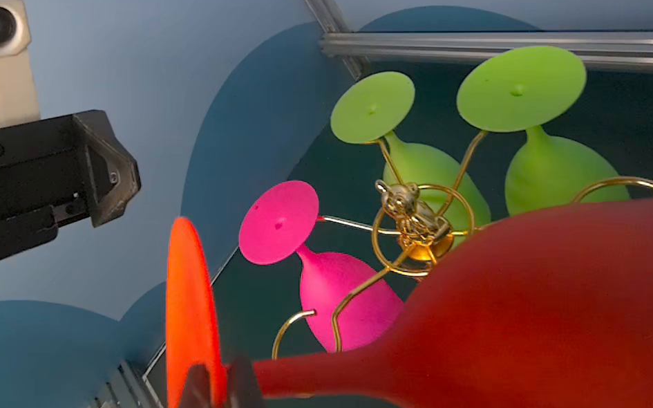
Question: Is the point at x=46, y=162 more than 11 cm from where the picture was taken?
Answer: yes

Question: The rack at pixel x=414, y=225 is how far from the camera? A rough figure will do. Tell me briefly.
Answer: 33 cm, roughly.

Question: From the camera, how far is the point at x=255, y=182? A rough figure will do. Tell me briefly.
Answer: 95 cm from the camera.

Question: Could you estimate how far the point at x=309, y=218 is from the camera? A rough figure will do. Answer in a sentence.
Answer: It's roughly 37 cm from the lens.

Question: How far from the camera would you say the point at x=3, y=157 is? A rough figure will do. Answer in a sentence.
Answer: The depth is 22 cm.

